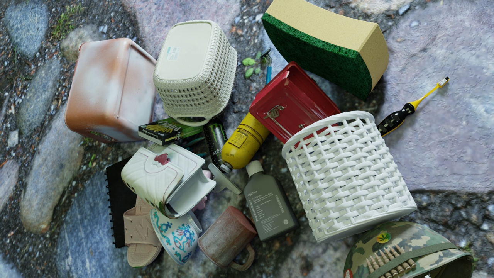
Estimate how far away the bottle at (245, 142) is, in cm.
81.2
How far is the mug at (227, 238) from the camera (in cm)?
77.2
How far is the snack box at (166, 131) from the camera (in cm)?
88.9
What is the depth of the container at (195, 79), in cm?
87.9
